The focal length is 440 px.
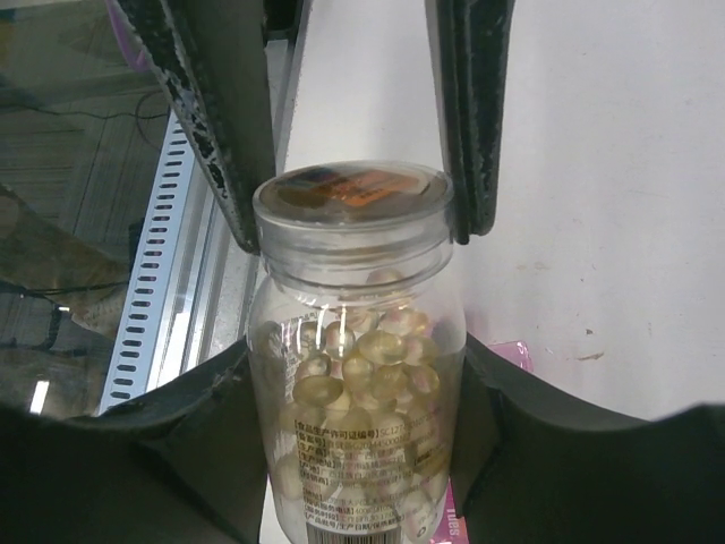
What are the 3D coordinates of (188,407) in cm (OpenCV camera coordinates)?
(-3.0, 2.3, 7.6)

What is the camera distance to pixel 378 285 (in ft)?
0.26

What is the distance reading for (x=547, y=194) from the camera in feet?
1.04

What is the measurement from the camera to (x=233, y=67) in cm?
8.7

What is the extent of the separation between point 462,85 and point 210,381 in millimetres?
74

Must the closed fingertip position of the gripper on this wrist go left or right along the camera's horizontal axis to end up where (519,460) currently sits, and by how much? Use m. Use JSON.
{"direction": "right", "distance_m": 0.026}

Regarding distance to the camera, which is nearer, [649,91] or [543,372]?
[543,372]

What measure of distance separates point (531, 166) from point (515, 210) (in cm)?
3.7

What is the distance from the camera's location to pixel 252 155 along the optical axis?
94mm

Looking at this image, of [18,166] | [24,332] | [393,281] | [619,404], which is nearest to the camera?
[393,281]

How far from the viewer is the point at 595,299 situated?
0.957ft

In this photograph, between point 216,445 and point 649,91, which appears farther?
point 649,91

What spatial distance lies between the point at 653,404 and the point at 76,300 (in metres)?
0.90

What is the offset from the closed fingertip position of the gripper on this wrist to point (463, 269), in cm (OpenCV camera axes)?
(7.3, -2.2, 16.6)

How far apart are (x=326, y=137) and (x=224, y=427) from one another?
0.32 metres

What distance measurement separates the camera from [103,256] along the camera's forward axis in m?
0.84

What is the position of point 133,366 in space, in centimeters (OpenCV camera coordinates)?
(-18.6, 7.4, 35.2)

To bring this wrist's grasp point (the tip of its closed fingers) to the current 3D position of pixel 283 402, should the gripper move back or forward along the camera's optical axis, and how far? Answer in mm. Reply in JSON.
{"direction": "back", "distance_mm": 57}

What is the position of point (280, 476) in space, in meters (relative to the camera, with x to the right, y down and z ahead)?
(-0.020, 0.047, 0.103)

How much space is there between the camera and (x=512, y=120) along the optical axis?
1.116ft

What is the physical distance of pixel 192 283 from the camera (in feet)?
1.19

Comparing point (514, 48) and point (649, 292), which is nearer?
point (649, 292)

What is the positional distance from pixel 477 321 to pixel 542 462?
24.8cm

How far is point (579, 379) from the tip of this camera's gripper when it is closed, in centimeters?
19.7

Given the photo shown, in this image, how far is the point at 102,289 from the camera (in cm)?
82.3

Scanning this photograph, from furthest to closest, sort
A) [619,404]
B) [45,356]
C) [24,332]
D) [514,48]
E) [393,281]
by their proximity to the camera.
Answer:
[24,332] → [45,356] → [514,48] → [619,404] → [393,281]

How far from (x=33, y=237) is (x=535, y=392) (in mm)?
860
